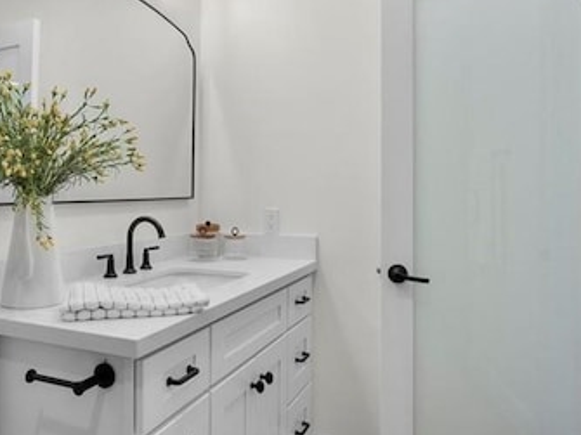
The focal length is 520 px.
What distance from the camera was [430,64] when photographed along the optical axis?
192 centimetres

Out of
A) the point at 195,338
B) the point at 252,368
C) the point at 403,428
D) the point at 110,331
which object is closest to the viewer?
the point at 110,331

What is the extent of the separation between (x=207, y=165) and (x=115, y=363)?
1490 mm

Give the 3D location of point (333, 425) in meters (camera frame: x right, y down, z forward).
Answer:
(0.18, 0.89, 2.34)

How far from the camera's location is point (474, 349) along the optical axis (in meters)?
1.95

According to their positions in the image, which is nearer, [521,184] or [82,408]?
[82,408]

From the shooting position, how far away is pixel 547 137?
6.06 ft

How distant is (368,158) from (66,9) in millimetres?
1306

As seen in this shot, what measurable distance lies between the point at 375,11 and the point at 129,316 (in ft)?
5.44

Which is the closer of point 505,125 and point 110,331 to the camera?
point 110,331

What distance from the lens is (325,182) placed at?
2.31 metres

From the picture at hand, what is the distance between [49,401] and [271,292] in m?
0.82

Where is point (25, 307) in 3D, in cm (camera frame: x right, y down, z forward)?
(-67, 23, 127)

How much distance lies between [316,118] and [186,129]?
594 mm

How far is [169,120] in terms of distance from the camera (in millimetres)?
2212

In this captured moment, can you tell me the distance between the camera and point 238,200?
2.44 metres

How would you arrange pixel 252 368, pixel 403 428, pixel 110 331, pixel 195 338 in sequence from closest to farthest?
1. pixel 110 331
2. pixel 195 338
3. pixel 252 368
4. pixel 403 428

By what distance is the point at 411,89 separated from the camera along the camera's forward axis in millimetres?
1923

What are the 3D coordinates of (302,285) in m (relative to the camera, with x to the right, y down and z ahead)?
(0.04, 0.28, 2.20)

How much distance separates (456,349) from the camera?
1964 millimetres

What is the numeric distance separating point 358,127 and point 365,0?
54 cm

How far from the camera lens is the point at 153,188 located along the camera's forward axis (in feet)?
6.95
